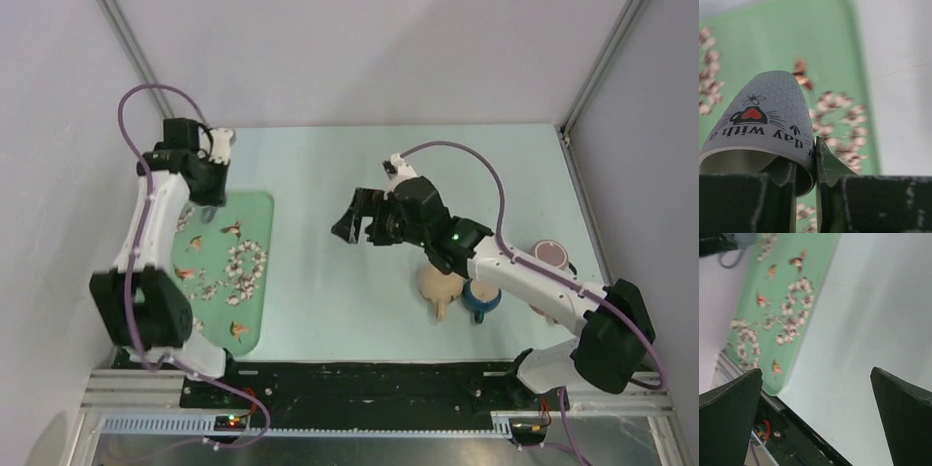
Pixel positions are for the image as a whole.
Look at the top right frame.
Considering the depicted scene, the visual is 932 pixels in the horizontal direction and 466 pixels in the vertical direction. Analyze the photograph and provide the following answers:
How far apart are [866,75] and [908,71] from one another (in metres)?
0.063

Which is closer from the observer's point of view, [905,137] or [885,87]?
[885,87]

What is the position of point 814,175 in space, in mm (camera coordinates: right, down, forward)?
(-1, 34, 107)

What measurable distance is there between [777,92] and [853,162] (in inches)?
10.08

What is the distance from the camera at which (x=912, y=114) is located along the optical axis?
0.315 metres

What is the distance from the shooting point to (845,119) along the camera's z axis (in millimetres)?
317

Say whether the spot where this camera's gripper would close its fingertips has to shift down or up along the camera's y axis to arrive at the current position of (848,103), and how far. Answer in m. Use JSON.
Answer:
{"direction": "up", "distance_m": 0.040}

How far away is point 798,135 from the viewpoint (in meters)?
0.105

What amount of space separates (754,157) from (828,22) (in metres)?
0.223

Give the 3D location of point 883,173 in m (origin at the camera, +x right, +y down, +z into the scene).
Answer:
(0.126, 0.105, 0.350)

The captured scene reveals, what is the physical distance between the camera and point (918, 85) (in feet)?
0.985

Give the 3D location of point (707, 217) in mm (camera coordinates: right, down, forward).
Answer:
(-17, 16, 29)

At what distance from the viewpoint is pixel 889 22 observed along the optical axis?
27.4 cm

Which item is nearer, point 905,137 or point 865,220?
point 865,220

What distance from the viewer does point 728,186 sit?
0.033 meters

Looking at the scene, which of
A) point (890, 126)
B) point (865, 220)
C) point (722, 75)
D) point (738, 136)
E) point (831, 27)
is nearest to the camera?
point (865, 220)

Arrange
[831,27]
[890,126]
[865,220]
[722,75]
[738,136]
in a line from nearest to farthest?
1. [865,220]
2. [738,136]
3. [831,27]
4. [722,75]
5. [890,126]

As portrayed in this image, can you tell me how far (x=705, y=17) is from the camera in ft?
0.909

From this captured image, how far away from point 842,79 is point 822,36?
0.231 feet

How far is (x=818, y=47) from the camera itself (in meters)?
0.284

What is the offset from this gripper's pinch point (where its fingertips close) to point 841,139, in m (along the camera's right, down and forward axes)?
(0.051, 0.020, 0.179)

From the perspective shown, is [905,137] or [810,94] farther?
[905,137]

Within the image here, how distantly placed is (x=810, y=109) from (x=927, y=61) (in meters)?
0.194

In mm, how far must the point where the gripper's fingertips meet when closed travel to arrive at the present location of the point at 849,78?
177

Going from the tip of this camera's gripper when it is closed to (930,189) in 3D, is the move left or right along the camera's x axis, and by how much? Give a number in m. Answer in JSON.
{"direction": "right", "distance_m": 0.025}

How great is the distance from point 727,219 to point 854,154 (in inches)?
12.67

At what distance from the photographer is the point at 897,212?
30 millimetres
